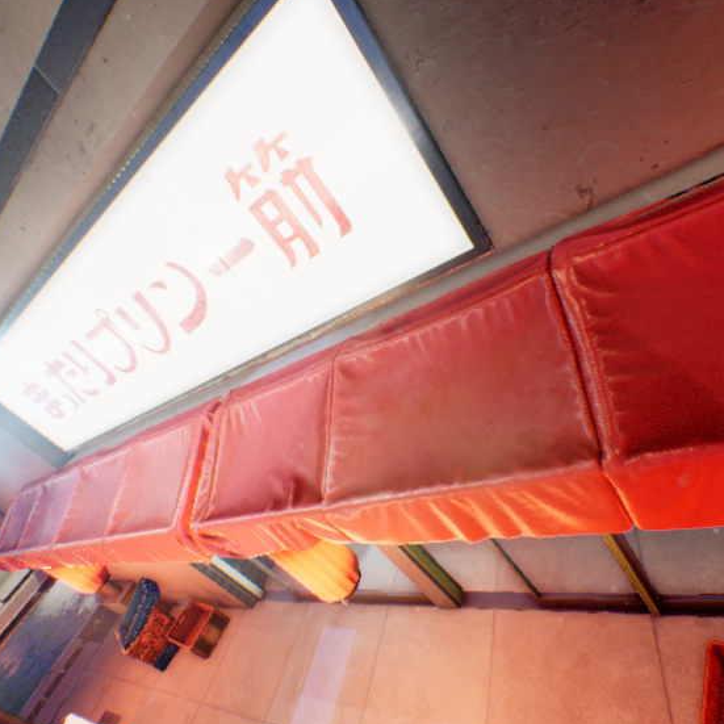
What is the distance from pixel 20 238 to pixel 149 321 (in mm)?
967

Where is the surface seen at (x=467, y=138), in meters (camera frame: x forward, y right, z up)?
(1.97, 0.50, 1.05)

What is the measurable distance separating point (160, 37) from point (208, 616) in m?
7.78

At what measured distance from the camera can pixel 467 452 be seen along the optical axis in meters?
1.79

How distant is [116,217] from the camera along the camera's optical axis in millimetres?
2860

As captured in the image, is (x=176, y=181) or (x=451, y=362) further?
(x=176, y=181)

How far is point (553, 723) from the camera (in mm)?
3655

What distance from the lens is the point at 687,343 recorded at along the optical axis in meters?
1.41

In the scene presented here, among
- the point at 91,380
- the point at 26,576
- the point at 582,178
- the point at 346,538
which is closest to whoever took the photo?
the point at 582,178

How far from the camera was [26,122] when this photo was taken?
7.62 feet

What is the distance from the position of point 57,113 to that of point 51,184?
1.50 feet

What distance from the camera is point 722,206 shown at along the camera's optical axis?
1424 millimetres

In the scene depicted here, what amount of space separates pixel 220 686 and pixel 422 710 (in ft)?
11.5

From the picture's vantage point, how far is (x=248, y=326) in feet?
10.3

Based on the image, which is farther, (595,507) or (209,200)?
(209,200)

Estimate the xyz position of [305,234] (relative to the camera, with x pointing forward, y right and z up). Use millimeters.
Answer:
(2499, -334, 756)

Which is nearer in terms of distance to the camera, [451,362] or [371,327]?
[451,362]

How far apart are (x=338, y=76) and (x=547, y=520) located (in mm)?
2101

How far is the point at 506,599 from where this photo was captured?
15.3ft

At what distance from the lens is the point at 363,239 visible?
241 centimetres

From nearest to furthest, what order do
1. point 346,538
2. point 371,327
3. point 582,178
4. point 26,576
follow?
1. point 582,178
2. point 346,538
3. point 371,327
4. point 26,576

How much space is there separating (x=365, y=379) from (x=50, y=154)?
2.20m

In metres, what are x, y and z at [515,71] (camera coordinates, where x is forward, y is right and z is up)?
(1.76, 0.65, 1.22)
